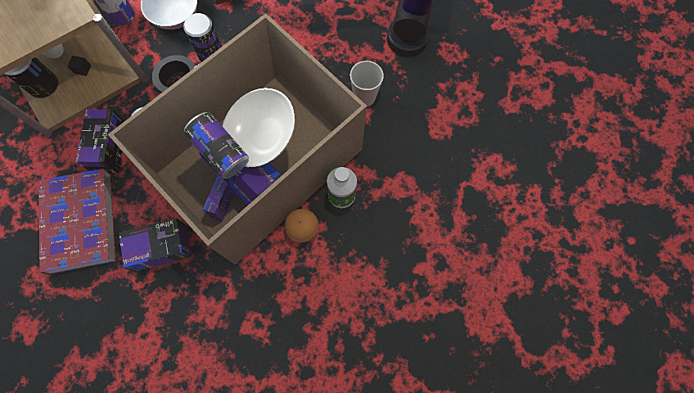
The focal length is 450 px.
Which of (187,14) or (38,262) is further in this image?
(187,14)

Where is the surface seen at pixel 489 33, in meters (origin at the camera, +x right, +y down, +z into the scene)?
(0.379, -0.433, 1.206)

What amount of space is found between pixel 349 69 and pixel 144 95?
518 millimetres

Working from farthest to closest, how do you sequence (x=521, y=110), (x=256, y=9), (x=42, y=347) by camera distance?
(x=256, y=9)
(x=521, y=110)
(x=42, y=347)

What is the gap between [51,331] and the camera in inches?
38.16

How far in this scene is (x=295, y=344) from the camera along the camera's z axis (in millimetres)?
969

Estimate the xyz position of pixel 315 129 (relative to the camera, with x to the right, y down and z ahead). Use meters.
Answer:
(-0.077, -0.163, 1.113)

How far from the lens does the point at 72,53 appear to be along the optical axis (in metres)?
1.152

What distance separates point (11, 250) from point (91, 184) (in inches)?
8.88

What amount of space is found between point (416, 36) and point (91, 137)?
79.3 centimetres

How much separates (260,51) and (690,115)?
107.1 centimetres

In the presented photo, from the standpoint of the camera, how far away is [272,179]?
947 millimetres

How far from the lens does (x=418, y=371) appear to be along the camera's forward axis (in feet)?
3.137

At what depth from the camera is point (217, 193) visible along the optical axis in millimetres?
989

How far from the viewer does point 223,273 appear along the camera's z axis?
1010 millimetres

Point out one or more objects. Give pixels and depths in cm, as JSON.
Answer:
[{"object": "book", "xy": [75, 222], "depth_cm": 100.6}, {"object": "box", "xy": [155, 245], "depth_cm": 96.4}, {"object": "bowl", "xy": [261, 124], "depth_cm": 97.7}]

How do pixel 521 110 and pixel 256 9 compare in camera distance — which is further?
pixel 256 9

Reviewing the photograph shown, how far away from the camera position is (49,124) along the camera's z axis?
1094 millimetres
